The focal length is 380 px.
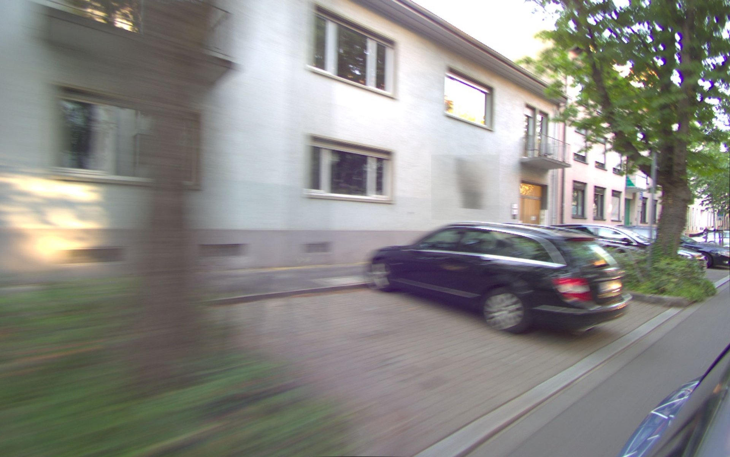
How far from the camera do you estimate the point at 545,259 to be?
4.97 m

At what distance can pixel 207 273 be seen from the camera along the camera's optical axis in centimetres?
774

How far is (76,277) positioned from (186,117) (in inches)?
243

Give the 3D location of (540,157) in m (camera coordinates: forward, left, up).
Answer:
(15.98, -7.65, 2.71)

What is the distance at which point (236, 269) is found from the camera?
820 cm

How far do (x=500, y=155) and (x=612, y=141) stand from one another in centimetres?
578

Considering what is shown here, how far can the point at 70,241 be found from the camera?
643 cm

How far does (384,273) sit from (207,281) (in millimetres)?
3279

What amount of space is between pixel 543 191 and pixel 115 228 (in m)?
17.9

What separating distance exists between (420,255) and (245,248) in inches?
162

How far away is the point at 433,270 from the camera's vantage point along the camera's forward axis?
616cm

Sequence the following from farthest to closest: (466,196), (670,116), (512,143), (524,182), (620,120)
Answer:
(524,182), (512,143), (466,196), (620,120), (670,116)

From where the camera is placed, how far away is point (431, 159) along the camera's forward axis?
12580 millimetres

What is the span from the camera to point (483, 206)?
14.8 metres

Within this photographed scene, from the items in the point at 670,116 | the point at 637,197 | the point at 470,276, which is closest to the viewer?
the point at 470,276

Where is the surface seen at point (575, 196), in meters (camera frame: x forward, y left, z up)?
(22.59, -12.89, 1.57)

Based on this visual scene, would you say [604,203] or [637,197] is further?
[637,197]

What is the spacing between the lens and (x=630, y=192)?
26724mm

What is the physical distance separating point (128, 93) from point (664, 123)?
1030 cm

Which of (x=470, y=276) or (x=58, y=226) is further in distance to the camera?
(x=58, y=226)

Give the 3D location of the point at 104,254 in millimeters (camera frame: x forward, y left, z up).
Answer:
(6785, 4592, -525)

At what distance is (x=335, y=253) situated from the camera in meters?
10.1

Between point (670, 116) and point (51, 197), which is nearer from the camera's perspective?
point (51, 197)
